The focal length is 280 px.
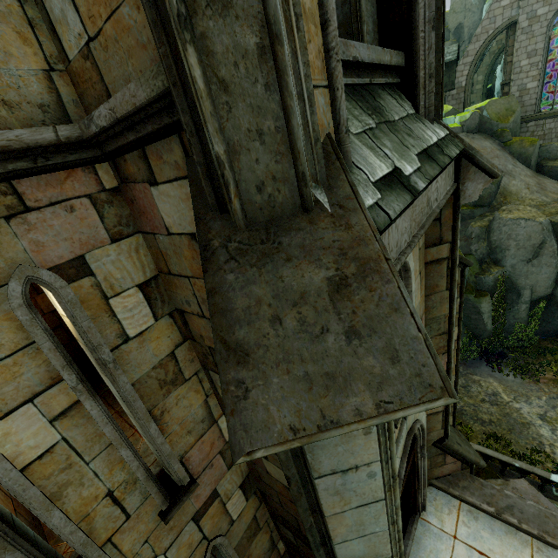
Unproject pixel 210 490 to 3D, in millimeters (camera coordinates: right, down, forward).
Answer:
(-944, 2916, 3848)

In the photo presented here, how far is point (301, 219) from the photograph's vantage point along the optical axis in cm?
147

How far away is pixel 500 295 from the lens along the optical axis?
54.6 feet

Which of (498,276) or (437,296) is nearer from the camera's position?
(437,296)

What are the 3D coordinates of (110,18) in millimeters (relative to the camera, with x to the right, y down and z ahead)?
(-1003, -1547, 1658)

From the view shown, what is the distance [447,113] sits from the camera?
82.6ft

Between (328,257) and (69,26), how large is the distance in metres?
2.41

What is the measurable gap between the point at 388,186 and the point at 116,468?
143 inches

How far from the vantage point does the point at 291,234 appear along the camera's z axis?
56.7 inches

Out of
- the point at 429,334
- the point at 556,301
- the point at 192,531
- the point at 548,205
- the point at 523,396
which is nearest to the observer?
the point at 192,531

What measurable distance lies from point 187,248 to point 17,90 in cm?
159

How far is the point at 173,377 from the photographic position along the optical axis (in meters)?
3.21

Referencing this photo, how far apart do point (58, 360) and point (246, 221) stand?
211 centimetres

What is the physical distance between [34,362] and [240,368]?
2.09 meters

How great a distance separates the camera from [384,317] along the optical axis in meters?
1.22

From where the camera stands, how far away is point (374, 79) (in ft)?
9.23

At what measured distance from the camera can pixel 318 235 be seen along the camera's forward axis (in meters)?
1.42

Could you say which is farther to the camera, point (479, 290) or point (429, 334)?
point (479, 290)

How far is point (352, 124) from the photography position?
218cm

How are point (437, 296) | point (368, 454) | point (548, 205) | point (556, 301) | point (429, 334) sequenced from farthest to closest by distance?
1. point (548, 205)
2. point (556, 301)
3. point (429, 334)
4. point (437, 296)
5. point (368, 454)

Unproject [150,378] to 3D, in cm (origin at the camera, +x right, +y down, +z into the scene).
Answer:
(-138, 107, 300)

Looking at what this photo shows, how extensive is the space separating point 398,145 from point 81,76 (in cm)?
259

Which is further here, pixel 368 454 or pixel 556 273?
pixel 556 273
